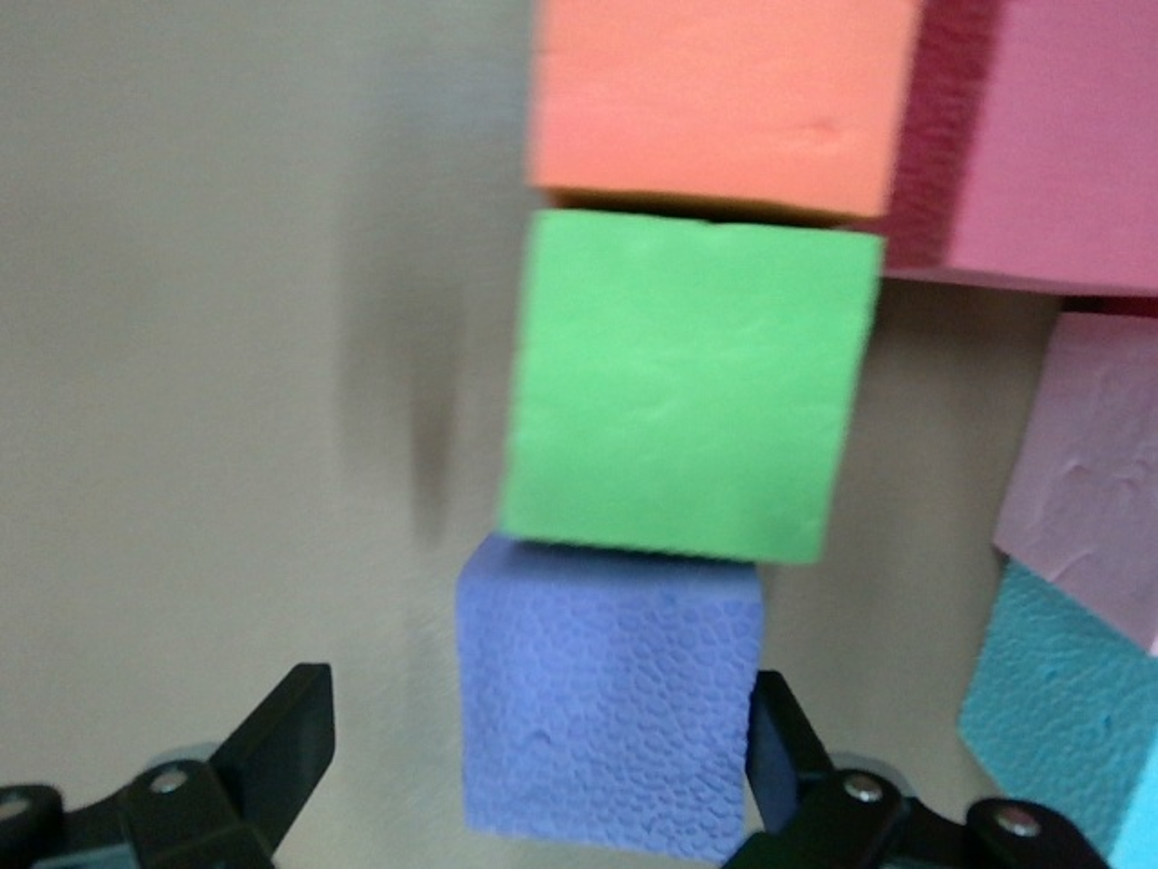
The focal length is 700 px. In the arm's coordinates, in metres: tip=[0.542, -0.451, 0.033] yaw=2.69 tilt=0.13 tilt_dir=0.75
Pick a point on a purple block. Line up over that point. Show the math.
Purple block: pixel (607, 696)
Going straight down, the gripper lands at: (540, 707)
Offset right in the picture: about 0.017 m
Offset up in the picture: about 0.020 m
Picture right, in the arm's axes = (cos(yaw), sin(yaw)) = (cos(2.69), sin(2.69)) = (-0.900, 0.436)
Picture up, in the arm's axes = (-sin(yaw), cos(yaw)) = (-0.436, -0.900)
Move = offset right * picture right + offset up * picture up = 0.017 * (-0.900, 0.436) + 0.020 * (-0.436, -0.900) = (-0.024, -0.011) m
Target = tip + move = (0.542, -0.451) + (-0.024, -0.011) = (0.518, -0.462) m
Length of the move = sqrt((-0.024)^2 + (-0.011)^2) = 0.026 m
Lined up before moving (within 0.02 m)? 0.026 >= 0.02, so no
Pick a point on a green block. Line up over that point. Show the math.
Green block: pixel (688, 381)
Going straight down, the gripper lands at: (540, 707)
Offset right in the picture: about 0.031 m
Offset up in the picture: about 0.080 m
Picture right, in the arm's axes = (cos(yaw), sin(yaw)) = (cos(2.69), sin(2.69)) = (-0.900, 0.436)
Picture up, in the arm's axes = (-sin(yaw), cos(yaw)) = (-0.436, -0.900)
Move = offset right * picture right + offset up * picture up = 0.031 * (-0.900, 0.436) + 0.080 * (-0.436, -0.900) = (-0.063, -0.058) m
Target = tip + move = (0.542, -0.451) + (-0.063, -0.058) = (0.479, -0.509) m
Length of the move = sqrt((-0.063)^2 + (-0.058)^2) = 0.086 m
Lined up before moving (within 0.02 m)? 0.086 >= 0.02, so no
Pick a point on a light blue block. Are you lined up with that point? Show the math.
Light blue block: pixel (1068, 726)
Going straight down, the gripper lands at: (540, 707)
Offset right in the picture: about 0.122 m
Offset up in the picture: about -0.004 m
Picture right, in the arm's axes = (cos(yaw), sin(yaw)) = (cos(2.69), sin(2.69)) = (-0.900, 0.436)
Picture up, in the arm's axes = (-sin(yaw), cos(yaw)) = (-0.436, -0.900)
Move = offset right * picture right + offset up * picture up = 0.122 * (-0.900, 0.436) + (-0.004) * (-0.436, -0.900) = (-0.108, 0.057) m
Target = tip + move = (0.542, -0.451) + (-0.108, 0.057) = (0.434, -0.394) m
Length of the move = sqrt((-0.108)^2 + 0.057^2) = 0.122 m
Lined up (within 0.02 m)? 0.122 >= 0.02, so no
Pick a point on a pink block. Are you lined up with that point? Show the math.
Pink block: pixel (1086, 471)
Going straight down, the gripper lands at: (540, 707)
Offset right in the picture: about 0.125 m
Offset up in the picture: about 0.053 m
Picture right, in the arm's axes = (cos(yaw), sin(yaw)) = (cos(2.69), sin(2.69)) = (-0.900, 0.436)
Picture up, in the arm's axes = (-sin(yaw), cos(yaw)) = (-0.436, -0.900)
Move = offset right * picture right + offset up * picture up = 0.125 * (-0.900, 0.436) + 0.053 * (-0.436, -0.900) = (-0.136, 0.007) m
Target = tip + move = (0.542, -0.451) + (-0.136, 0.007) = (0.406, -0.444) m
Length of the move = sqrt((-0.136)^2 + 0.007^2) = 0.136 m
Lined up (within 0.02 m)? 0.136 >= 0.02, so no
